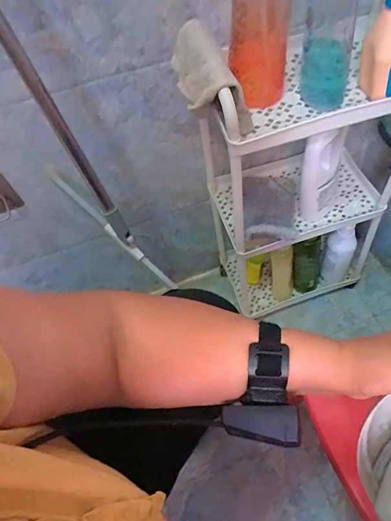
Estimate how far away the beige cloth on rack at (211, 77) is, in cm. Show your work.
Edge pixels: (185, 23), (243, 136)
Real size: about 16.0 cm
Size in the image = sqrt((243 - 185)^2 + (136 - 23)^2) = 127 px
Focal length: about 380 px
Depth = focal length * real size / size in the image = 380 * 16.0 / 127 = 47.9 cm
